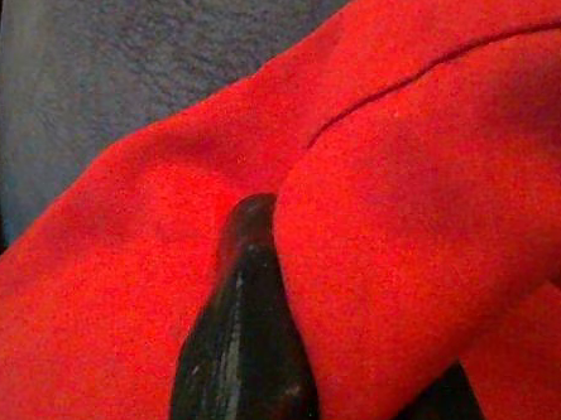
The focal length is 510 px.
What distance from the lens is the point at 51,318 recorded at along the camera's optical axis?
12.6cm

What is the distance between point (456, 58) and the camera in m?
0.06

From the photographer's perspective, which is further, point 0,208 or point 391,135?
point 0,208

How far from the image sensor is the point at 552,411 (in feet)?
0.29

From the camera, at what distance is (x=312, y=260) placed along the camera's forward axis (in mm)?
61

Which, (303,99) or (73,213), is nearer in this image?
(303,99)

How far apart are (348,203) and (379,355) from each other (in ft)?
0.06

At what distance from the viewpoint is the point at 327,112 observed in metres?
0.07

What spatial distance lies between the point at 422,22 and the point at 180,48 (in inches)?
3.13

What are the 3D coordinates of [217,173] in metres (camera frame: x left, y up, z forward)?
(0.014, 0.008, 0.116)

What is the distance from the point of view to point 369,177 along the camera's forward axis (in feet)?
0.20

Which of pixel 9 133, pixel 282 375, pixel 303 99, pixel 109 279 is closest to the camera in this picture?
pixel 282 375

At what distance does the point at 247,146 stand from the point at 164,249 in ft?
0.10

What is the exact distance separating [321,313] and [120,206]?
0.08 meters

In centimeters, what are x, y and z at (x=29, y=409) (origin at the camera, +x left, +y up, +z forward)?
(5.7, -4.5, 11.6)

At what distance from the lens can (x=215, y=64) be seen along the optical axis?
122 mm

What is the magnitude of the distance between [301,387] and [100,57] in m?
0.14

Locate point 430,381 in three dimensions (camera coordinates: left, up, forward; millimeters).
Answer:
(-16, -19, 56)

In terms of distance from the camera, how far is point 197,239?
113 millimetres

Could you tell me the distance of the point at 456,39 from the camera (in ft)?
0.20

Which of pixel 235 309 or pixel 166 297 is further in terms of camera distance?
pixel 166 297

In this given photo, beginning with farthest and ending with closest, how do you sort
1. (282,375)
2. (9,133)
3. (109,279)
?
(9,133), (109,279), (282,375)
